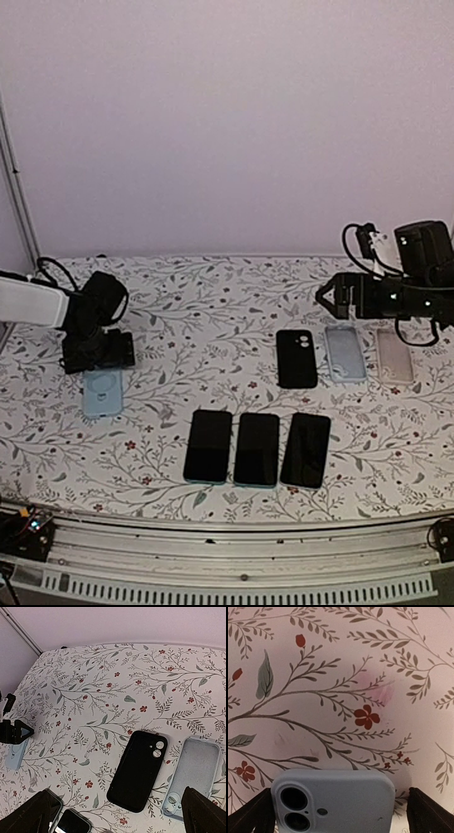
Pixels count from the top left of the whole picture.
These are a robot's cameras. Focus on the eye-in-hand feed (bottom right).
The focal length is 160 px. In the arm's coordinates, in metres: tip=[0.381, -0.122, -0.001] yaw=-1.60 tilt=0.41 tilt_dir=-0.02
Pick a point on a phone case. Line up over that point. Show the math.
Phone case: at (333, 800)
Where the gripper would land: (341, 799)
Error right in the image: about -0.005 m
Error up in the image: about 0.005 m
Image right, in the arm's axes = (cos(yaw), sin(yaw)) = (cos(-1.60), sin(-1.60)) = (-0.029, -1.000)
Image up, in the arm's axes = (-sin(yaw), cos(yaw)) = (1.000, -0.029)
Move = error right * image right + error up * image up = -0.005 * (-0.029, -1.000) + 0.005 * (1.000, -0.029) = (0.005, 0.005) m
New position = tip + move = (0.381, -0.122) + (0.005, 0.005) = (0.386, -0.117) m
Distance to move = sqrt(0.005^2 + 0.005^2) = 0.007 m
Lined up before the move (within 0.02 m)? 0.007 < 0.02, so yes
